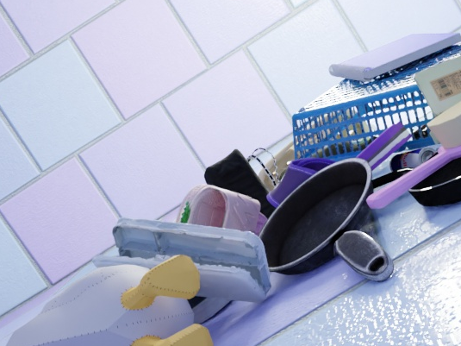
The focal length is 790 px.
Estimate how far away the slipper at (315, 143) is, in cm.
151.9
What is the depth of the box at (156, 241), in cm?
95.8
